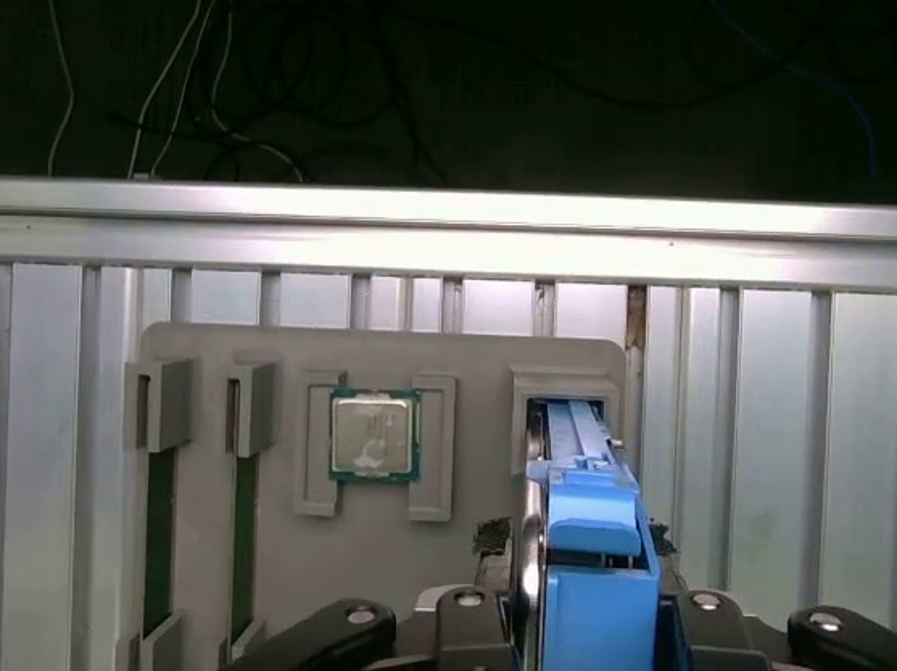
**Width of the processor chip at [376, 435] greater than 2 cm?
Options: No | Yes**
Yes

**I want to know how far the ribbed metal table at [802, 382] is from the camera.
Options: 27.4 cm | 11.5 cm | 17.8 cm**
27.4 cm

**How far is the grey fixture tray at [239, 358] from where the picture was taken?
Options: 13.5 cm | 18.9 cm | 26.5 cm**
26.5 cm

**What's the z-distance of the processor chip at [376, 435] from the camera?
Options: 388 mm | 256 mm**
256 mm

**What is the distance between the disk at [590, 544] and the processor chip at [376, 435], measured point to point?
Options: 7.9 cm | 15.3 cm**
15.3 cm

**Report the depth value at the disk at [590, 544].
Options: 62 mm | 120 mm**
120 mm

